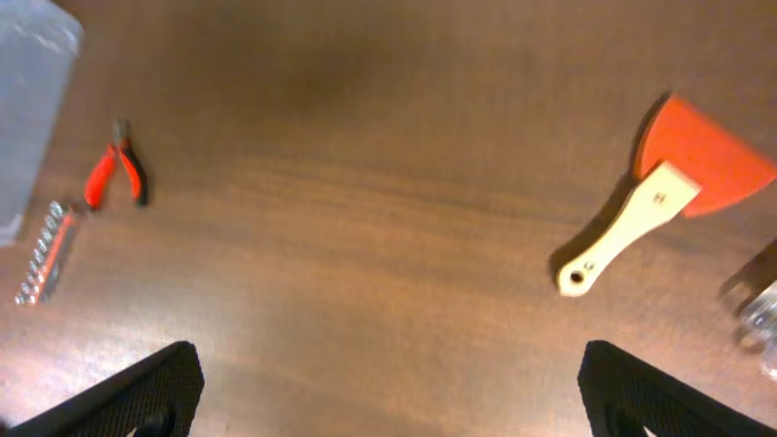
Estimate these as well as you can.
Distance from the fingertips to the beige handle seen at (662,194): 31.1 centimetres.
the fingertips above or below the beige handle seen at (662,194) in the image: Below.
